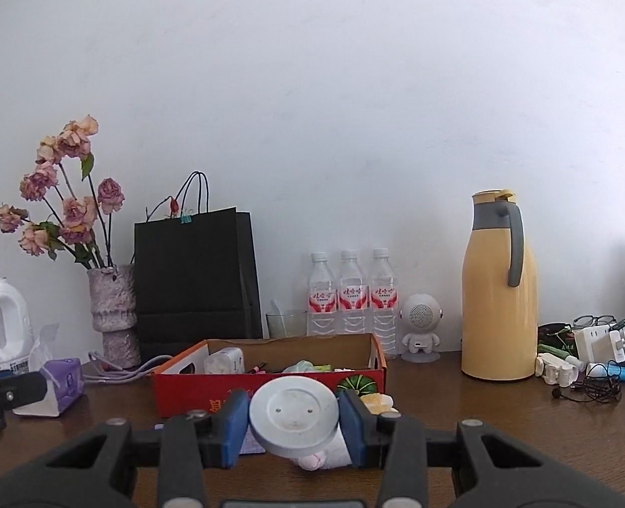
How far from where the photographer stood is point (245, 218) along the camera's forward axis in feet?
2.576

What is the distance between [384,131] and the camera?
798 mm

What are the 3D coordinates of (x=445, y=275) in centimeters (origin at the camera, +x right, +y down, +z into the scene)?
(29.0, 4.0, 77.7)

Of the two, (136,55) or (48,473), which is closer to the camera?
(48,473)

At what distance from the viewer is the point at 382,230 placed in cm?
79.5

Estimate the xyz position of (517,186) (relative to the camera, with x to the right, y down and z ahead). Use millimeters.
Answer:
(466, -168, 756)

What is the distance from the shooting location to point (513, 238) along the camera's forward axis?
50.5cm

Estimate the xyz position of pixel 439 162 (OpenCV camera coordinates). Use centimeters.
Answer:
(28.0, -20.8, 78.1)

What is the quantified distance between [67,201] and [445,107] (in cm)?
85.0

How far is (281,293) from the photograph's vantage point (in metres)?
0.822

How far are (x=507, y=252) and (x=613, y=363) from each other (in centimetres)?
27.0

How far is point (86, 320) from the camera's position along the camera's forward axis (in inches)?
34.91

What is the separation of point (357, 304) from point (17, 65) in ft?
4.920

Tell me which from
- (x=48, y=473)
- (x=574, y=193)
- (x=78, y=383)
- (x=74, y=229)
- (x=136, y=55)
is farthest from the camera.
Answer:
(x=136, y=55)

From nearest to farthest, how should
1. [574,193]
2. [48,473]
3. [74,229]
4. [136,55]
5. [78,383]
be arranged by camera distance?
1. [48,473]
2. [78,383]
3. [74,229]
4. [574,193]
5. [136,55]

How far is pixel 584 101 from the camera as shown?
729 millimetres

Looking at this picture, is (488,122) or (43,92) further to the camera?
(43,92)

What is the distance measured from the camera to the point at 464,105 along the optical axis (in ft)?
2.540

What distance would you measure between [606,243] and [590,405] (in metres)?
0.532

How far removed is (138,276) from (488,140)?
83.8 cm

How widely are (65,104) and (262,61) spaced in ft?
2.096

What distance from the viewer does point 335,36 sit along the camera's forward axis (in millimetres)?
815

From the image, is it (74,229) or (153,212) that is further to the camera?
(153,212)
